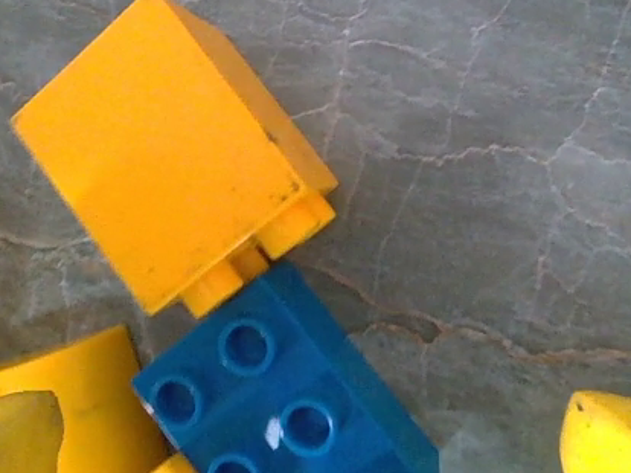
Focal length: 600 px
**Question:** Sweeping your gaze up the frame from its lower edge, which would you notice first, the blue lego at <276, 408> or the yellow brick at <160, 136>?
[A] the yellow brick
[B] the blue lego
**Answer:** B

**Question:** To slide the yellow brick at <160, 136> toward the blue lego at <276, 408>, which way should I push it, left or right, from the camera's view?
[A] left
[B] right
**Answer:** B

**Question:** If I drag the blue lego at <276, 408> straight toward the yellow brick at <160, 136>, which way does it move in the image, left or right?
[A] left
[B] right
**Answer:** A

